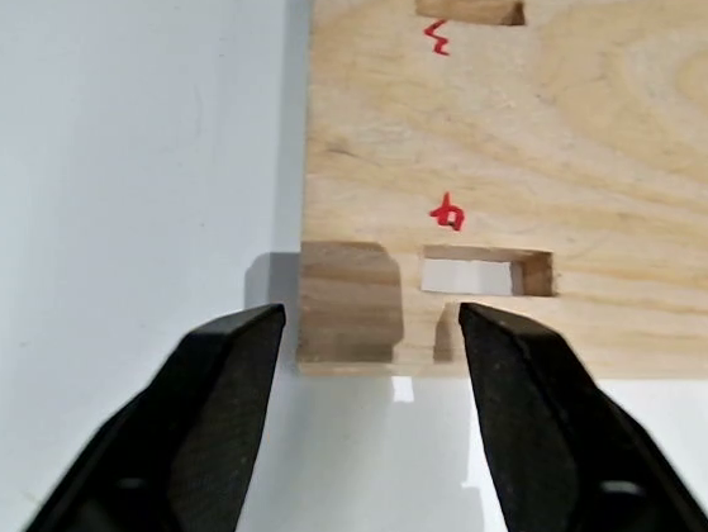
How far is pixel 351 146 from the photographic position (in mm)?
126

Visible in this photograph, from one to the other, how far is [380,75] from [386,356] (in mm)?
93

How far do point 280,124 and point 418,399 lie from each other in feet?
0.372

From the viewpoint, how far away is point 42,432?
0.116 m

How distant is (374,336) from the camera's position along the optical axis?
0.111 m

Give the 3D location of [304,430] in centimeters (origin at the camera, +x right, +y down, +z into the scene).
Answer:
(-1.5, 5.1, 11.8)

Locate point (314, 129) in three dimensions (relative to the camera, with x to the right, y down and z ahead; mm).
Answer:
(-13, -44, 128)

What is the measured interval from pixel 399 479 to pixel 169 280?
9.9cm

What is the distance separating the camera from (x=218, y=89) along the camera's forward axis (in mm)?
157

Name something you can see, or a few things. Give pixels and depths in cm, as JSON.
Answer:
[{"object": "small wooden block", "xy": [351, 298], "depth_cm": 11.3}]

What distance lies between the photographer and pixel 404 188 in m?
0.122

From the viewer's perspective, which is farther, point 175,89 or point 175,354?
point 175,89

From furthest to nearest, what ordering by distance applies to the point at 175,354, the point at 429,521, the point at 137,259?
the point at 137,259 → the point at 429,521 → the point at 175,354

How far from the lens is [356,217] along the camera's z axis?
4.69 inches

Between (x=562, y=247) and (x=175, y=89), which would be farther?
(x=175, y=89)

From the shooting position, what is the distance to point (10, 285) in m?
0.129

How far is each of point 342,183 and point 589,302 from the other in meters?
0.086

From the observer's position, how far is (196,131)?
0.493 ft
